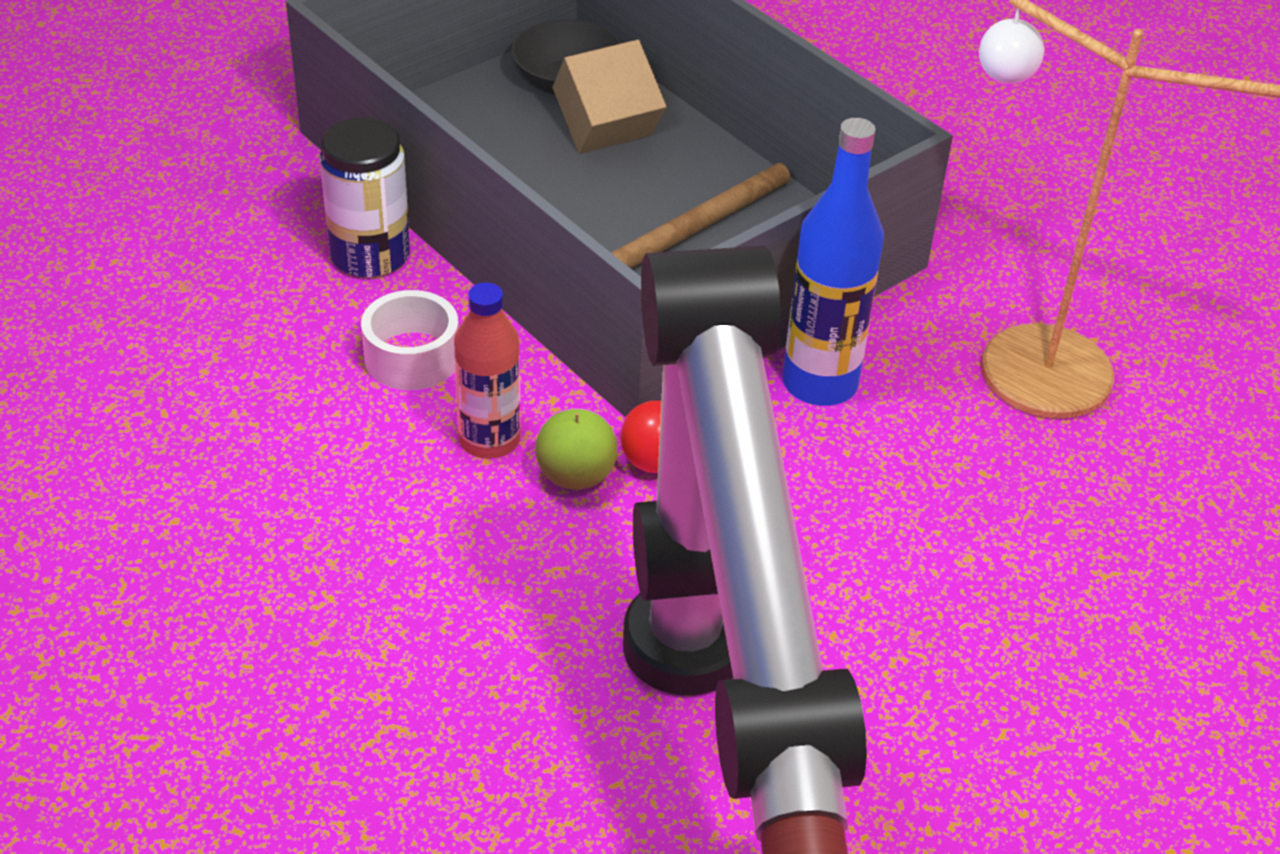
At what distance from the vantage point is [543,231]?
170.0cm

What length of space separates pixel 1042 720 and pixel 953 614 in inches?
4.99

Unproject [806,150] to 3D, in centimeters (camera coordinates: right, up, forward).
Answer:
(18.2, 30.2, 197.0)

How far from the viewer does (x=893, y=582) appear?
1.598 meters

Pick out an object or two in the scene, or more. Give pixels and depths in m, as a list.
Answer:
- bottle (835, 279): 1.643 m
- box (608, 96): 1.976 m

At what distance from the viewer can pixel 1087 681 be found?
1.528m

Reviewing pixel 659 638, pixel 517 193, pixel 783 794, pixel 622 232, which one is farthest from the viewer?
pixel 622 232

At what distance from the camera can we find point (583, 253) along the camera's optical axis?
1659 mm

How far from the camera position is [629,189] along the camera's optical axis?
6.513 feet

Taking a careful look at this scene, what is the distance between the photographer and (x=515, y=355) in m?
1.618

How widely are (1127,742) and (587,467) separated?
0.520 metres

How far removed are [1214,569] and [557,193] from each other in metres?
0.801

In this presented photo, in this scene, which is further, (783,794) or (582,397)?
(582,397)

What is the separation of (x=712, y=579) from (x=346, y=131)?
662 millimetres

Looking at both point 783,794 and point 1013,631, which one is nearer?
point 783,794

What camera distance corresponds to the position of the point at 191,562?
1.583 meters

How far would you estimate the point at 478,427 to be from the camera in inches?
65.33

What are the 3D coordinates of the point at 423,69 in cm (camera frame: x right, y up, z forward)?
(-25.2, 41.6, 209.4)
